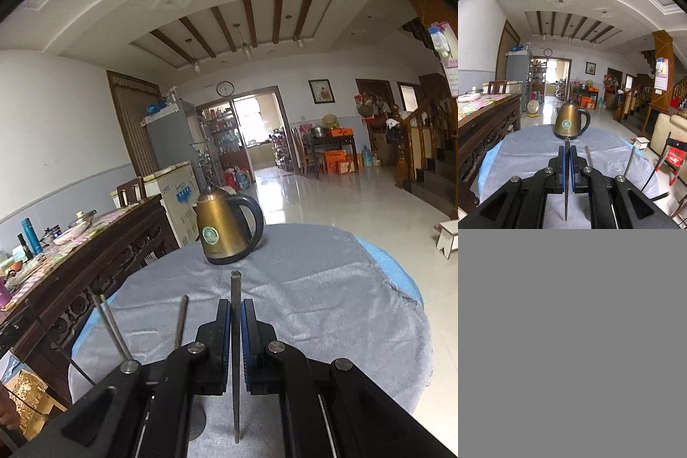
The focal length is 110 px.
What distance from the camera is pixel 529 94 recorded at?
132.68 inches

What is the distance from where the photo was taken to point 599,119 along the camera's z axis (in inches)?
126.96

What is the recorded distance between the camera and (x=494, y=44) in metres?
1.463

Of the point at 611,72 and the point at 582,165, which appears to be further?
the point at 611,72

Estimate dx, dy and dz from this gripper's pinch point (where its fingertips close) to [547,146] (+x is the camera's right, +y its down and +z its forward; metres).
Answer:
(-0.118, 0.124, 0.409)

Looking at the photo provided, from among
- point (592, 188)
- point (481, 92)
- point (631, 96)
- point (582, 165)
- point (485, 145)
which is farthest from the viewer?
point (631, 96)

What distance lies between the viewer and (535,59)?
4081 mm

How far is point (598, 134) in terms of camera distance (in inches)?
30.04

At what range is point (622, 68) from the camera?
4.856 m

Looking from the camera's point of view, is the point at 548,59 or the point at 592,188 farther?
the point at 548,59

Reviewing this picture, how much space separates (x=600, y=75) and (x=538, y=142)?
16.216ft

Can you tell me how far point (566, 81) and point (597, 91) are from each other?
4.741ft

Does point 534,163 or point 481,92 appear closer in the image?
point 534,163

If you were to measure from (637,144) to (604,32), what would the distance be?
126.88 inches

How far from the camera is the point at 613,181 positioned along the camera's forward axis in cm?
6.6

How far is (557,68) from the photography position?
4597mm

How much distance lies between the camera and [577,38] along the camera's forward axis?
3416mm

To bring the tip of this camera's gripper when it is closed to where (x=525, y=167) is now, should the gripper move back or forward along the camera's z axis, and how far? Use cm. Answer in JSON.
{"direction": "forward", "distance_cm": 23.6}

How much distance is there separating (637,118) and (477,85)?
12.845 ft

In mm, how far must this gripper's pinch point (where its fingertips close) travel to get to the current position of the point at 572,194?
270

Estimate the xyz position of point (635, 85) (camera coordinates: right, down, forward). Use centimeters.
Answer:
(364.0, -171.5, 528.2)

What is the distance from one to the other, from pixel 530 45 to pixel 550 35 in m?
1.106

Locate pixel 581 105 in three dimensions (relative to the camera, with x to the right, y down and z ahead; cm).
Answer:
(37.3, -37.2, 451.6)

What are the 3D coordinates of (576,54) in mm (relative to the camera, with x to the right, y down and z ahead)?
(205, -2653, 4308)

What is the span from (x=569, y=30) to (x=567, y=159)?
12.909 ft

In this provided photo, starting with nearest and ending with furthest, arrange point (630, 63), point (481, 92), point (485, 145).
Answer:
point (485, 145) → point (481, 92) → point (630, 63)

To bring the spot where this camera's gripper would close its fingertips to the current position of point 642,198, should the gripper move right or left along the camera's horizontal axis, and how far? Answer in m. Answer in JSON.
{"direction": "right", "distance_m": 0.054}
